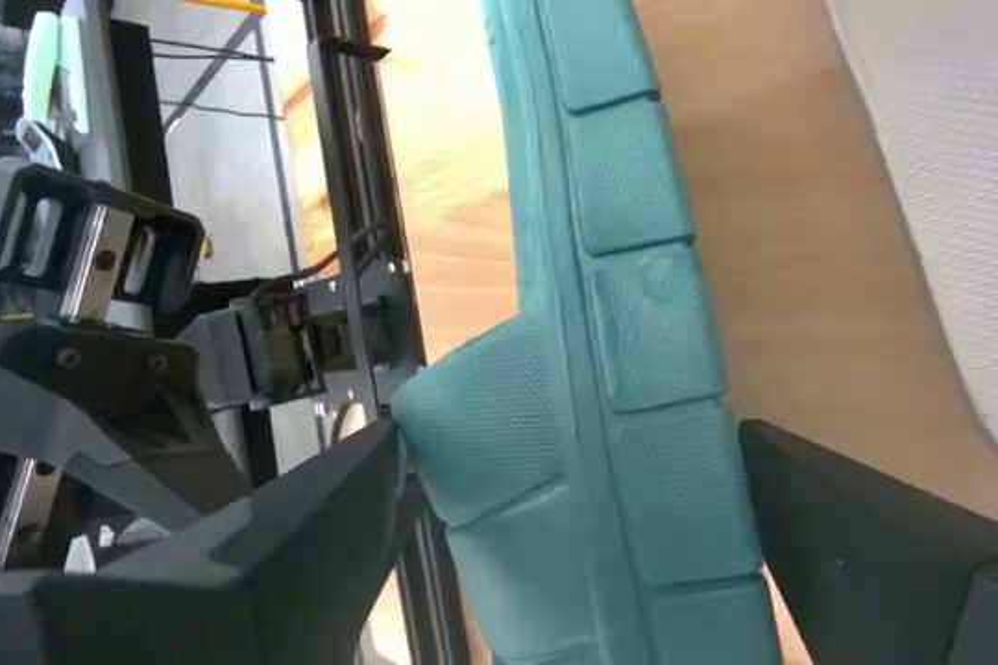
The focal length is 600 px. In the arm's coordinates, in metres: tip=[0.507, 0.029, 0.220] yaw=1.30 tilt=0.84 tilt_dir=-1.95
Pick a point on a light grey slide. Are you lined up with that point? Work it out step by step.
Light grey slide: at (987, 72)
Where the gripper would land if it went straight down: (577, 437)
Gap right in the image ≈ 0.038 m
Gap up in the image ≈ 0.064 m
Image right, in the arm's axes = (cos(yaw), sin(yaw)) = (cos(1.30), sin(1.30)) = (0.267, 0.964)
Image up, in the arm's axes = (-sin(yaw), cos(yaw)) = (-0.964, 0.267)
Move = gap right * image right + gap up * image up = 0.038 * (0.267, 0.964) + 0.064 * (-0.964, 0.267) = (-0.052, 0.054) m
Goal = tip + move = (0.507, 0.029) + (-0.052, 0.054) = (0.455, 0.083) m
Distance to move = sqrt((-0.052)^2 + 0.054^2) = 0.075 m
Lined up (within 0.02 m)? 0.075 >= 0.02, so no
